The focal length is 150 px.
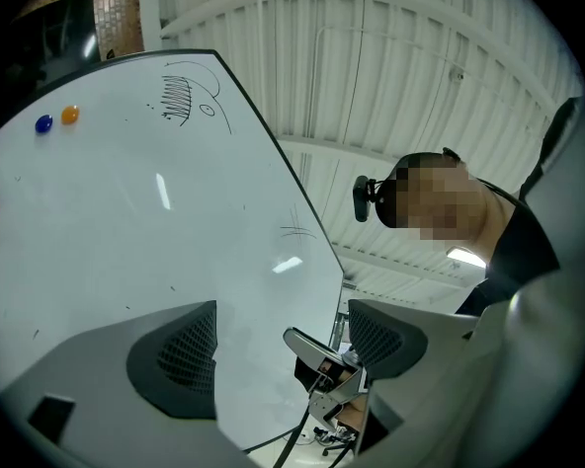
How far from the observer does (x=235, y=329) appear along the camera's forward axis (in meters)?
0.26

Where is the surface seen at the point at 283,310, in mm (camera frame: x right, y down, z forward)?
(-25, 213, 389)

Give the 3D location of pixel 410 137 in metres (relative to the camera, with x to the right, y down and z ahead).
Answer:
(1.127, -0.892, 1.045)

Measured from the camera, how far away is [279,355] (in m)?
0.36

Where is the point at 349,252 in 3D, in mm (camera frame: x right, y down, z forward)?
(1049, 342, 2668)

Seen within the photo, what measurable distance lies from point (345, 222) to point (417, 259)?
162.5cm

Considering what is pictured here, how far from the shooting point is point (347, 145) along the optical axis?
1320 millimetres

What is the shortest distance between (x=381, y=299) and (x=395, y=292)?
19.94 inches

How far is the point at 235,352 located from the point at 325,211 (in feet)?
6.79

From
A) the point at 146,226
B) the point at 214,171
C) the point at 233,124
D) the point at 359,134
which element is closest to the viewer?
the point at 146,226

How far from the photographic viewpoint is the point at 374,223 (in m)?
2.02

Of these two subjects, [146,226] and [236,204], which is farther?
[236,204]

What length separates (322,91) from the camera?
0.99m

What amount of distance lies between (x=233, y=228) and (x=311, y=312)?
440 mm

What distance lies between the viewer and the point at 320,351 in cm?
18.5

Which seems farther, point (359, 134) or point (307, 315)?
point (359, 134)

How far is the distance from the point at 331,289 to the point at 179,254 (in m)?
0.69

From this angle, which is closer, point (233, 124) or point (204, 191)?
point (204, 191)

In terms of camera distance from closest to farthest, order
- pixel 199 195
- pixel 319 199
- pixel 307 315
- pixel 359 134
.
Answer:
pixel 199 195 → pixel 307 315 → pixel 359 134 → pixel 319 199

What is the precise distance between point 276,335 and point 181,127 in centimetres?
51.6

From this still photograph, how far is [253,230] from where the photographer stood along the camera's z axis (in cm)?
32.6

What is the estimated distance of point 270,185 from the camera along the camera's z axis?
38.7cm

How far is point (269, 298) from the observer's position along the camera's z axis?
1.145ft
